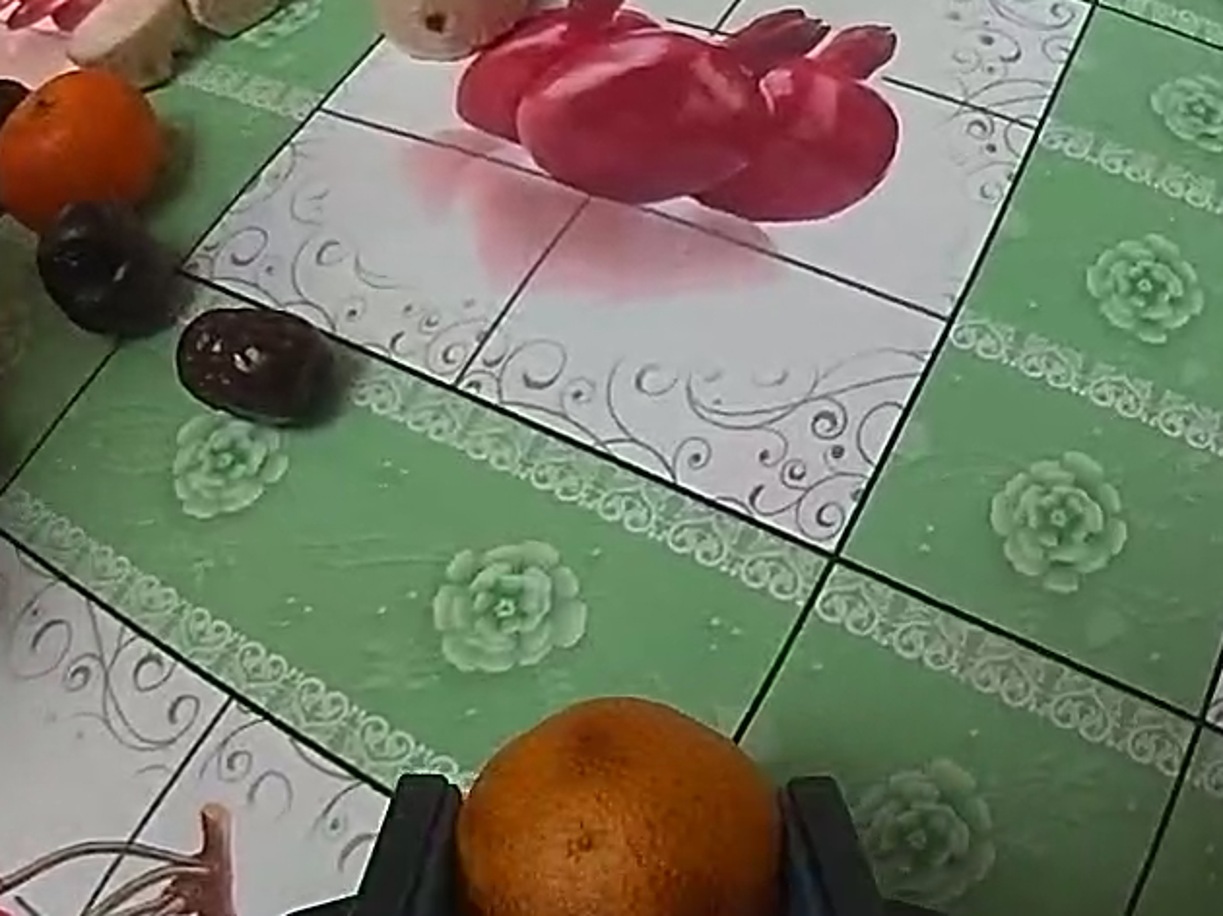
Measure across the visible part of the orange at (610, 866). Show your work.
Physical size ~ 2.9 cm
Edge pixels: (459, 866), (779, 866)
Size in the image = 779 - 459 = 320 px
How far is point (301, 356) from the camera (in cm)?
18.3
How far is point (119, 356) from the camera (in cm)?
20.7
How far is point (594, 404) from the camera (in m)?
0.18
